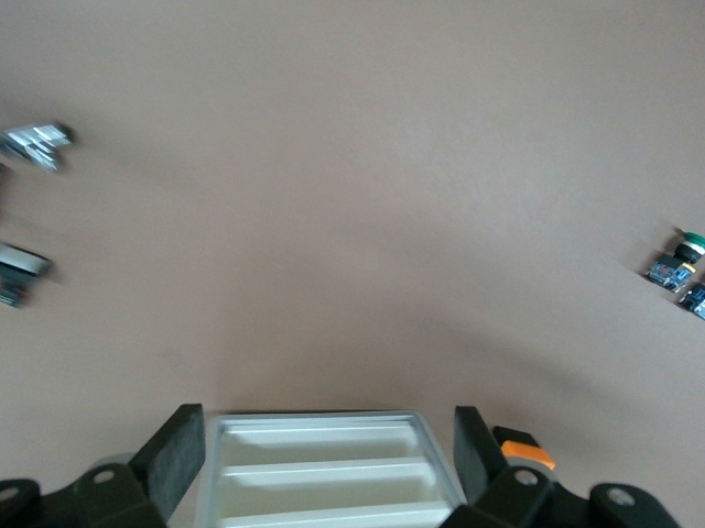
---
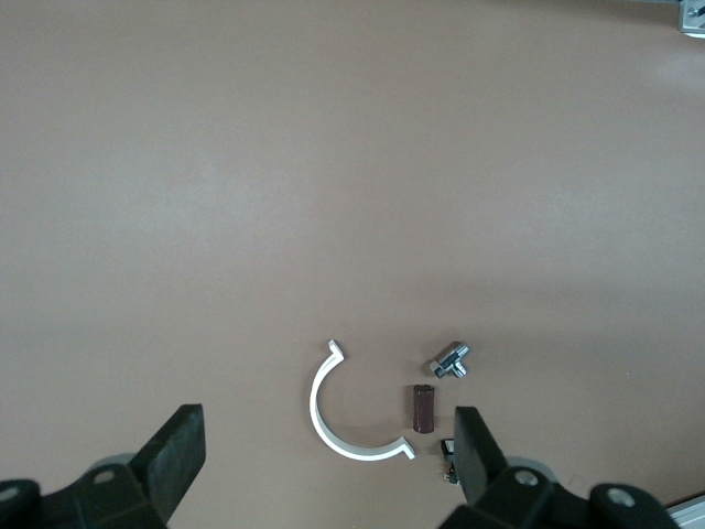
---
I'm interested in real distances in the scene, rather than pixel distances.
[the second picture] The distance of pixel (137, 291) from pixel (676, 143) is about 0.784 m.
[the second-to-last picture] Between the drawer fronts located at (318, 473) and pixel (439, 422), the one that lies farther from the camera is pixel (439, 422).
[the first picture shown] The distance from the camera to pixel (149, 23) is 0.392 m.
